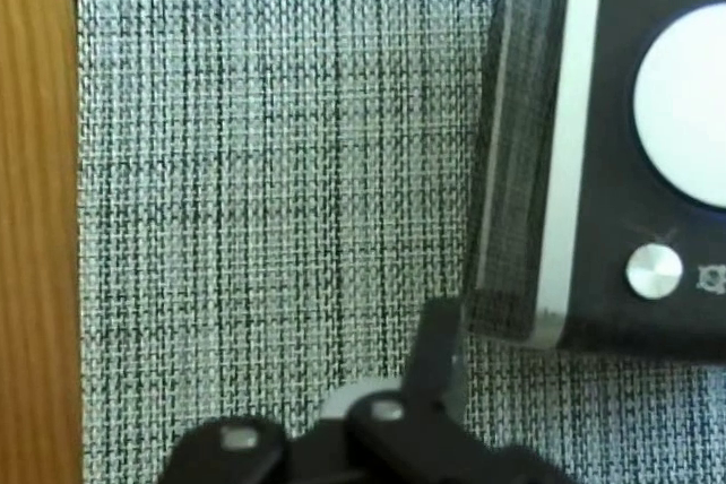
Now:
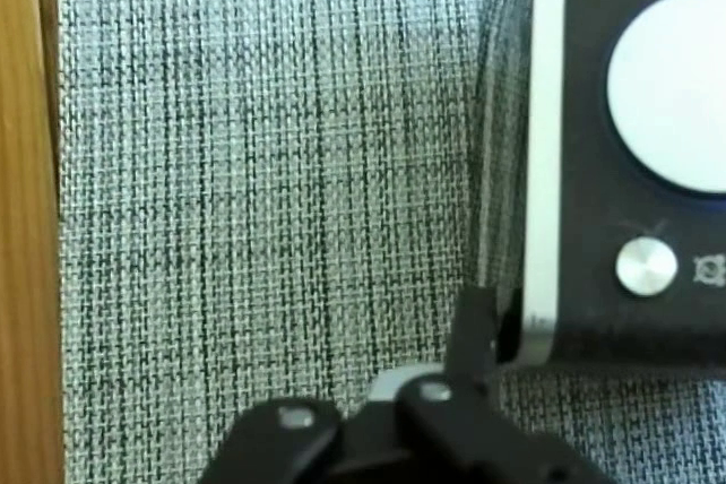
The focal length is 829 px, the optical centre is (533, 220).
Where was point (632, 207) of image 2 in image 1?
[646, 214]
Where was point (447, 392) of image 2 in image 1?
on the gripper
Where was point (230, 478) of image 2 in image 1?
on the gripper
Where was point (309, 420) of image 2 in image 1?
on the gripper
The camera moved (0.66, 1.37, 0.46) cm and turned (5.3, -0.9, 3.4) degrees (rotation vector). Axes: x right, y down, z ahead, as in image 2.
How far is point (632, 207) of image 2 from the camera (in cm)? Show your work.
In image 1: (646, 214)
Lens distortion: small
With the camera's turn undone = (646, 214) rotated by (-5.3, 0.9, -3.4) degrees = (661, 284)
Shift in y = 284 - 207 = 77 px
Pixels from centre = 284 - 220 = 64 px
Depth = (focal length · move down - pixels from centre · move ahead) / shift = (829 · 1.37 - 64 · 0.46) / 77 = (1135.73 - 29.44) / 77 = 1106.29 / 77 = 14.4 cm
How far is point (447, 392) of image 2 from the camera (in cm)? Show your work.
In image 1: it moves with the camera, so can't triangulate
Estimated depth ≈ 12.0 cm
